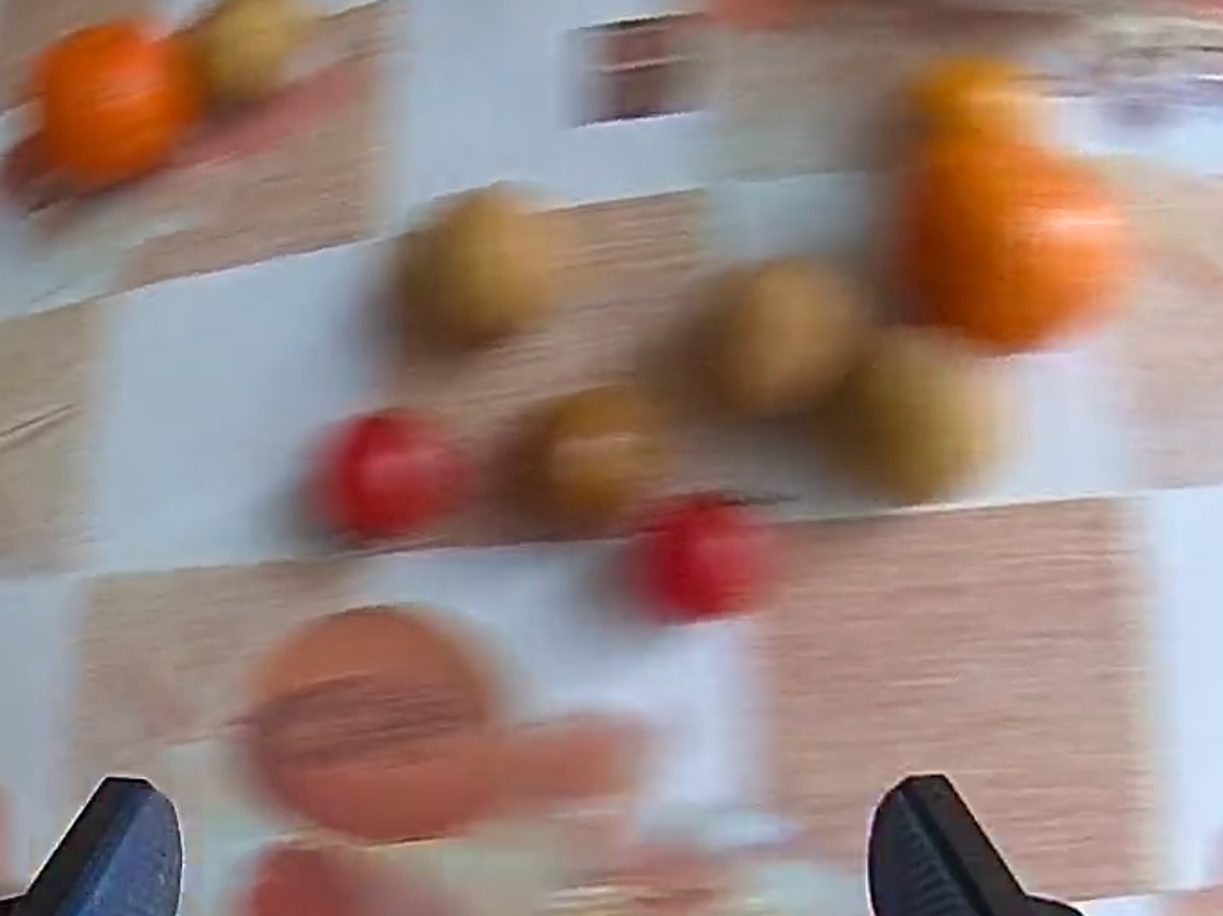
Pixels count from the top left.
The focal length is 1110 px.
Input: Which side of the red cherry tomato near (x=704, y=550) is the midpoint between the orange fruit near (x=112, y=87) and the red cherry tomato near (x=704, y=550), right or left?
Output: Left
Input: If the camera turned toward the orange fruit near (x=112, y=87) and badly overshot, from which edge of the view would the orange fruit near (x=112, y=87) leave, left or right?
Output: Right
